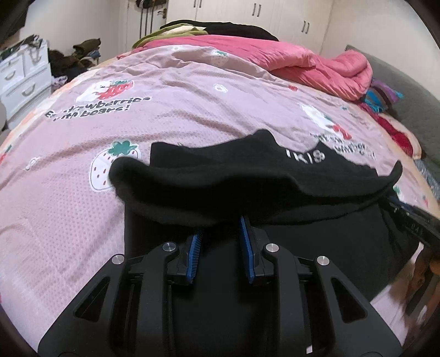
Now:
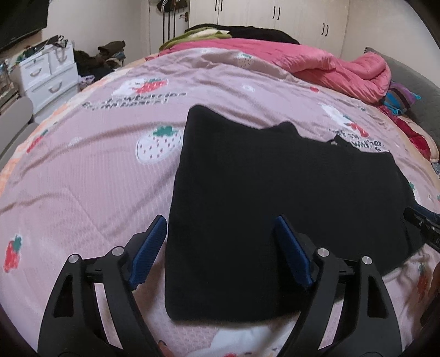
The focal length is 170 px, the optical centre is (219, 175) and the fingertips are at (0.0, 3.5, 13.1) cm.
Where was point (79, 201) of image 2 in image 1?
[38, 236]
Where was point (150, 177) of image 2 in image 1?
[104, 209]
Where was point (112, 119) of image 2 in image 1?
[70, 133]
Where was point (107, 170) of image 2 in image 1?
[61, 200]
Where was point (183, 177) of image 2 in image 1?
[132, 214]
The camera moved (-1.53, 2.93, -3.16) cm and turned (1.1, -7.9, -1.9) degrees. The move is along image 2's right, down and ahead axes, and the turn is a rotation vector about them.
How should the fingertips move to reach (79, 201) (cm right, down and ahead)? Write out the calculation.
In image 1: (38, 236)
Lens distortion: too large to triangulate
Depth ≈ 13.9 cm
Right of the camera ≈ -15.7 cm
Down from the camera ≈ 3.0 cm
From the fingertips = (right, down, depth) - fingertips = (-15.7, 3.0, 13.9) - (0.0, 3.5, 13.1) = (-15.7, -0.5, 0.8) cm
Between the fingers? no
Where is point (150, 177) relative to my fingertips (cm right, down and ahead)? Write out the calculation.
In image 1: (104, 209)
Lens distortion: too large to triangulate
Depth ≈ 17.1 cm
Right of the camera ≈ -7.4 cm
Down from the camera ≈ 0.2 cm
From the fingertips = (right, down, depth) - fingertips = (-7.4, 0.2, 17.1) - (0.0, 3.5, 13.1) = (-7.4, -3.3, 4.0) cm
Between the fingers? no
